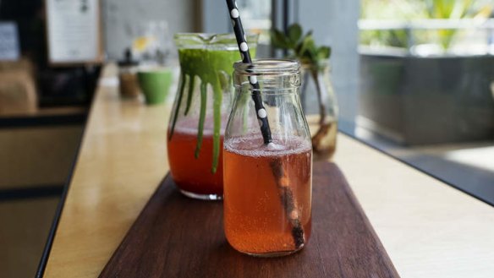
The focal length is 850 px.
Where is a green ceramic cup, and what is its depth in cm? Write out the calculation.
Pixel: (155, 84)
Opposite edges: (154, 103), (156, 68)
Span in the image = sqrt((156 - 154)**2 + (103 - 68)**2) = 35 px
True span ~ 7.1 cm
Depth = focal length * true span / span in the image = 850 * 7.1 / 35 = 172.4 cm
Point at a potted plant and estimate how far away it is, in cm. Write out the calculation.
Pixel: (312, 86)
Opposite edges: (295, 24), (331, 155)
Span in the image = sqrt((331 - 295)**2 + (155 - 24)**2) = 136 px
True span ~ 16.9 cm
Depth = focal length * true span / span in the image = 850 * 16.9 / 136 = 105.6 cm
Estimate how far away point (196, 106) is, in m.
0.877
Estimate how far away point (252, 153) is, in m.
0.730
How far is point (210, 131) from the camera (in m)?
0.866
